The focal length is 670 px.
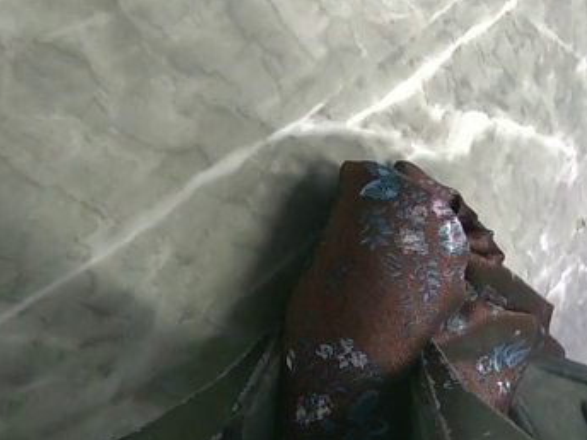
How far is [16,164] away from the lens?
100 millimetres

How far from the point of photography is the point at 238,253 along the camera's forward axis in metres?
0.137

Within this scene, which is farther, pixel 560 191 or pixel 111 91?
pixel 560 191

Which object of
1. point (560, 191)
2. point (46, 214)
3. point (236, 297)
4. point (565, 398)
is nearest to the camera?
point (46, 214)

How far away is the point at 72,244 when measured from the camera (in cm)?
11.1

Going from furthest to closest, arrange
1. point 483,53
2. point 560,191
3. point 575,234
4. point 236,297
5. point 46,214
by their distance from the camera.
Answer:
point 575,234 → point 560,191 → point 483,53 → point 236,297 → point 46,214

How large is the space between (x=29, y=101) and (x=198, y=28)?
0.029m

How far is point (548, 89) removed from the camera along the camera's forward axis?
20.7 cm

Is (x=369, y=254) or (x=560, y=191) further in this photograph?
(x=560, y=191)

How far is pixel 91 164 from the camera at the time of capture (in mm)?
108

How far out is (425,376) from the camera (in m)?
0.108

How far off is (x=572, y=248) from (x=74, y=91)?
23.6cm

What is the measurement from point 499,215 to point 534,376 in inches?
2.23

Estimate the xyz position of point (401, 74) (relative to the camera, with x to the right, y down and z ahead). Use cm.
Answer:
(2.5, -3.3, 15.3)

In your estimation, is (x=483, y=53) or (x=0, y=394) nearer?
(x=0, y=394)

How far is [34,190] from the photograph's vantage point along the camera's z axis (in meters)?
0.103

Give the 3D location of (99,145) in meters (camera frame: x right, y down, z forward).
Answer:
(-0.029, -0.011, 0.108)

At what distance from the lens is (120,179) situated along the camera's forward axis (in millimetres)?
113

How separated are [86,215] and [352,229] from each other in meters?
0.046

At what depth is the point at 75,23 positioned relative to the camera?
9.9 cm

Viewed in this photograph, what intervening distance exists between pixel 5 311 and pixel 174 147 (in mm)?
37

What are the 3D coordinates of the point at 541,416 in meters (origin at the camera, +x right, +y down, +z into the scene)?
(0.084, 0.067, 0.214)
